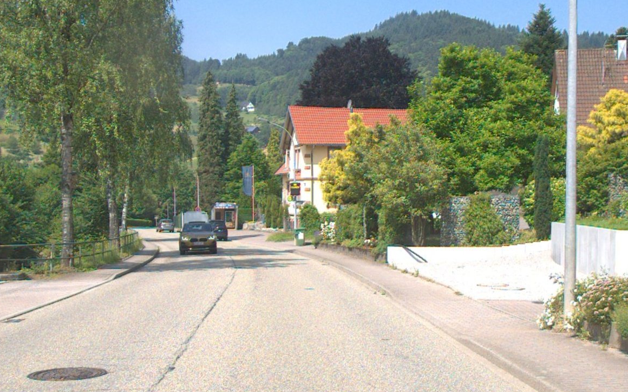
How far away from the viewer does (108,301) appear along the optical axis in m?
17.8

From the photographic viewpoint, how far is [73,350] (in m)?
10.8

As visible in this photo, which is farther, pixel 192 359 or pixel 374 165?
pixel 374 165

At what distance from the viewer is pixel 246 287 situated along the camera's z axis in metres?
20.8

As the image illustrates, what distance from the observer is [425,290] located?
1925cm

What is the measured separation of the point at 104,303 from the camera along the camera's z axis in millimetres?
17598

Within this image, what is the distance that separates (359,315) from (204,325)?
3020 mm

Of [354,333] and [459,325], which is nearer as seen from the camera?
[354,333]

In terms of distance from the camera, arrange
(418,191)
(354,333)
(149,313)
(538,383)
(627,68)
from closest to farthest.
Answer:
(538,383)
(354,333)
(149,313)
(418,191)
(627,68)

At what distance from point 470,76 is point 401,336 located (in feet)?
96.4

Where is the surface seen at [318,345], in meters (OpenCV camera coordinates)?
(0.05, 1.83, 11.15)

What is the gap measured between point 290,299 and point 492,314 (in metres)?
4.83

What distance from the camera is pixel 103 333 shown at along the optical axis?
40.8 ft

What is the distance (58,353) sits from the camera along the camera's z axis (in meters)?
10.5

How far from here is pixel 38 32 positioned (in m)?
25.1

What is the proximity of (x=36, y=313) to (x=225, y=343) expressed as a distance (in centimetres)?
591

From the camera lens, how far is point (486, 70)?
3972 centimetres

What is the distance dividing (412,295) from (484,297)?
151 centimetres

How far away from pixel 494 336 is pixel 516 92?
28508 millimetres

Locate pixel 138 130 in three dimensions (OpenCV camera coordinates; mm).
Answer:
(-7650, -2724, 38012)

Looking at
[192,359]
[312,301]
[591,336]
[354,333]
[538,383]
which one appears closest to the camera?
[538,383]

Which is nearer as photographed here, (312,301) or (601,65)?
(312,301)

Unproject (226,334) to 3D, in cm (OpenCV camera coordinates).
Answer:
(-122, 184, 1213)
